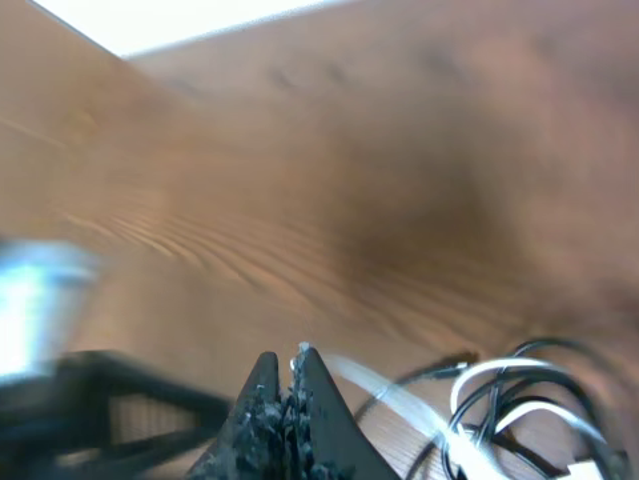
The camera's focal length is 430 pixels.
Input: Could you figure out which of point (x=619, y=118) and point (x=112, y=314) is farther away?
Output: point (x=112, y=314)
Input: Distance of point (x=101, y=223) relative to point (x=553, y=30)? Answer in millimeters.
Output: around 631 mm
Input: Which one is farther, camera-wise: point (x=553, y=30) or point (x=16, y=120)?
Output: point (x=16, y=120)
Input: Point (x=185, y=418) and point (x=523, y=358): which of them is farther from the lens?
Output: point (x=523, y=358)
